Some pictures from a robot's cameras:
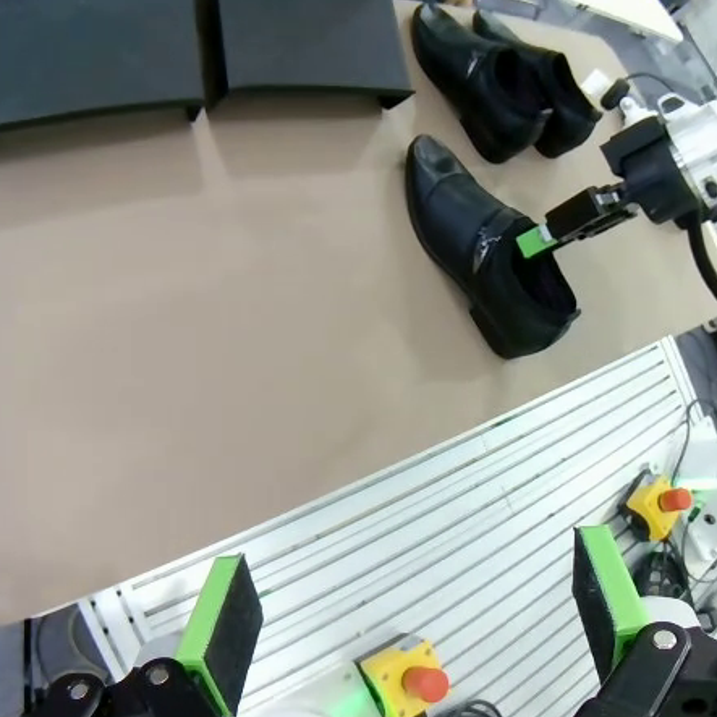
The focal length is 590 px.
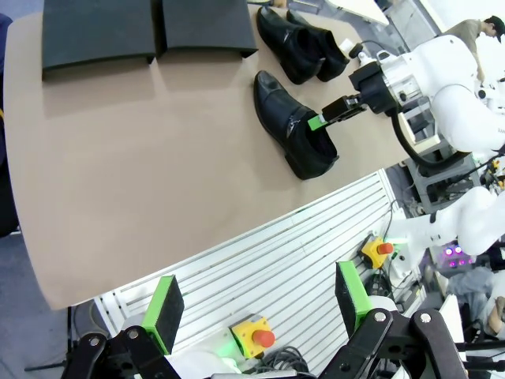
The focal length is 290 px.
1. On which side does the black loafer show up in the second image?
Right
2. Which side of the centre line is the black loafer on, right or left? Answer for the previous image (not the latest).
Right
